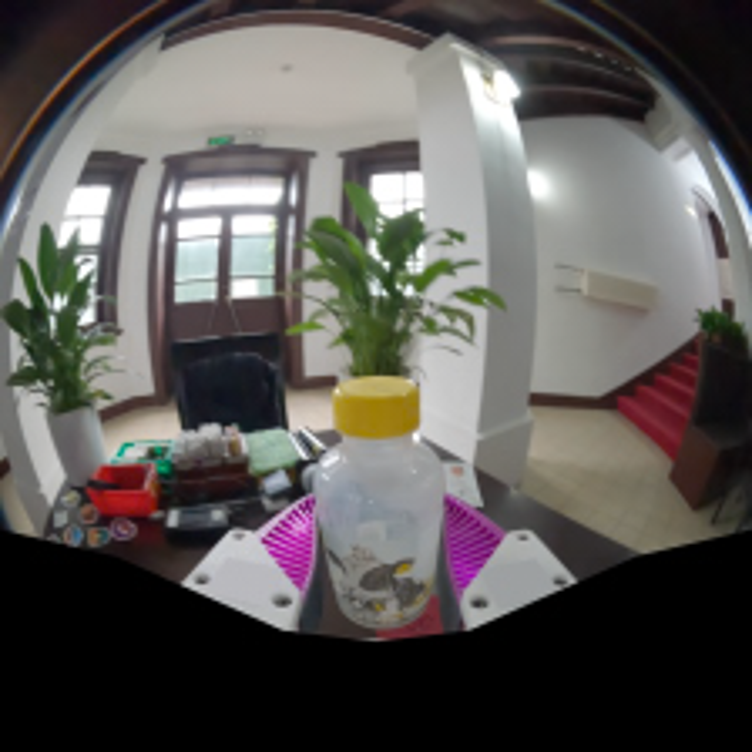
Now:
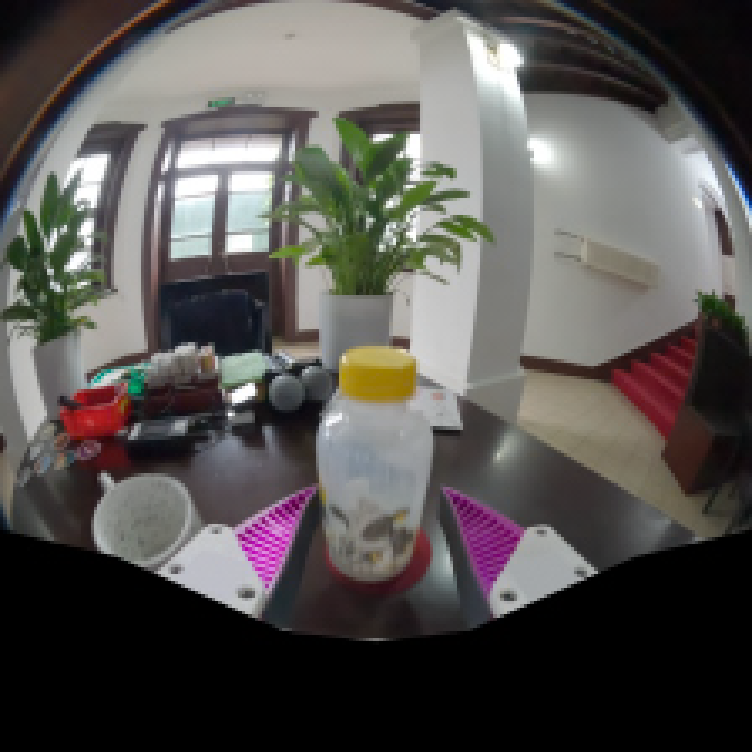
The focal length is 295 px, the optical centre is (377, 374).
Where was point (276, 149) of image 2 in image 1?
[278, 191]
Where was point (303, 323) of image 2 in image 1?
[310, 370]
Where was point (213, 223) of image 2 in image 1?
[217, 266]
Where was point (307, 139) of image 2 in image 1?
[307, 180]
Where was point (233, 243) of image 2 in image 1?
[237, 287]
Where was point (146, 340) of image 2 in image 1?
[153, 384]
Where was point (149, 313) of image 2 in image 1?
[156, 357]
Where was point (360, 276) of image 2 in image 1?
[379, 356]
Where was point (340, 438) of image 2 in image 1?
moved
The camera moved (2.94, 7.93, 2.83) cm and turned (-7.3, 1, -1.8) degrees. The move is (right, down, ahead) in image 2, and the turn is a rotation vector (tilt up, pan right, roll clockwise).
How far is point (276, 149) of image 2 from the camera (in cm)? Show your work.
Same point in image 1: (278, 191)
Lens distortion: too large to triangulate
Estimated depth ~ 270.3 cm
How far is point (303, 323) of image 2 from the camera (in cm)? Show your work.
Same point in image 1: (310, 370)
Lens distortion: small
Without the rotation = (310, 370) rotated by (7.3, -1, 1.8) degrees = (305, 330)
Shift in y = 330 - 323 = 7 px, too small to triangulate
Estimated depth ~ 332.3 cm
